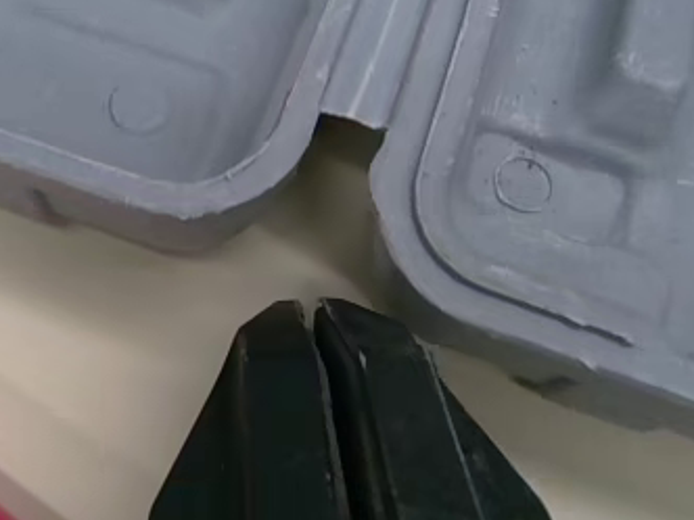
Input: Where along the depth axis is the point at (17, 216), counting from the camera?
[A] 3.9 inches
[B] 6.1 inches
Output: A
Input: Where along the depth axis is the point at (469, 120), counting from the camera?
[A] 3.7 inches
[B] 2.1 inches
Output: A
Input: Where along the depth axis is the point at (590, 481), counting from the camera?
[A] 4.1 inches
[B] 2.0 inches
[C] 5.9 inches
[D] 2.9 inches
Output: A
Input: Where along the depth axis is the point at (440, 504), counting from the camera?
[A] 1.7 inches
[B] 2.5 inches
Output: B
